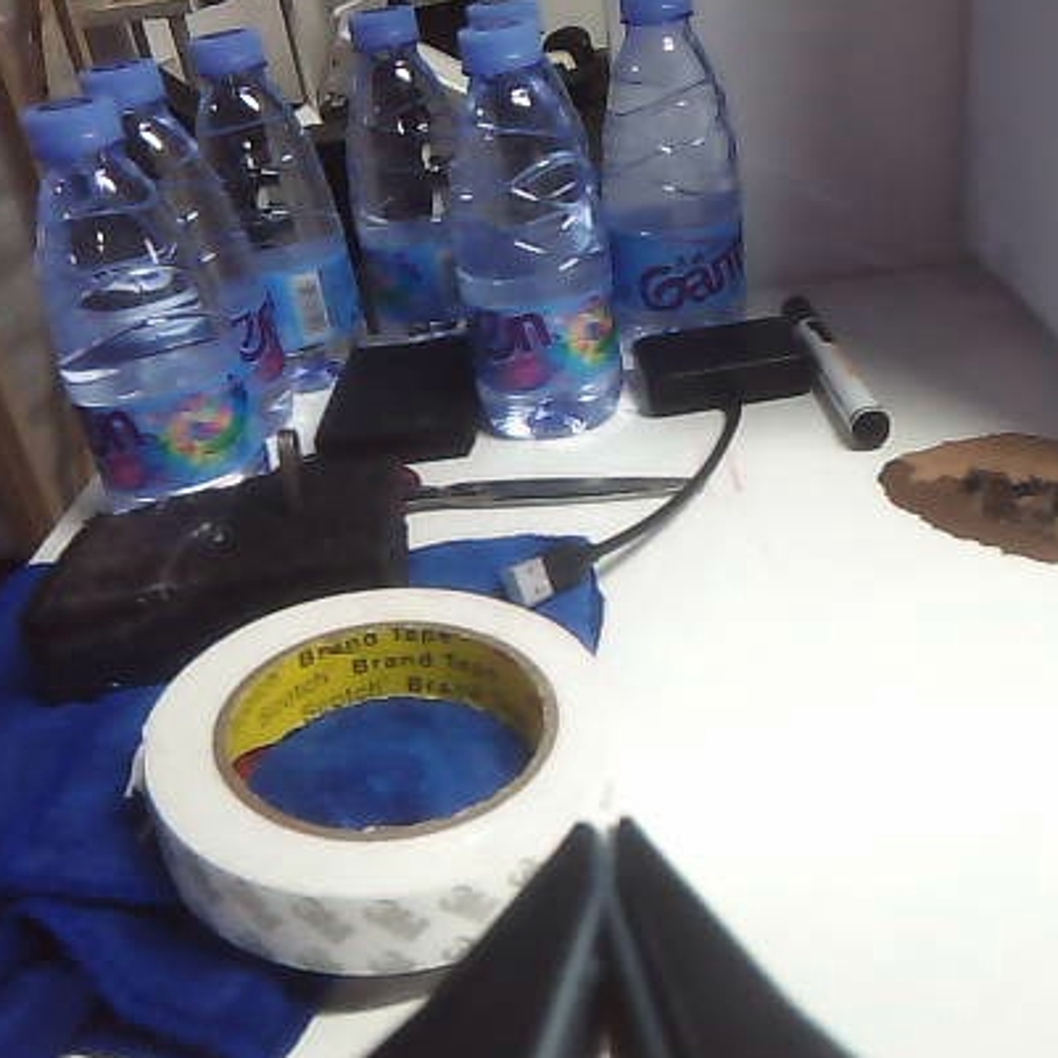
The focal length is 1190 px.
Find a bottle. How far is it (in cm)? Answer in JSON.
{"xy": [146, 360], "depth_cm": 45.6}
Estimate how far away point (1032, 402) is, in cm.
49.3
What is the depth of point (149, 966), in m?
0.283
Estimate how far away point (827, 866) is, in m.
0.305
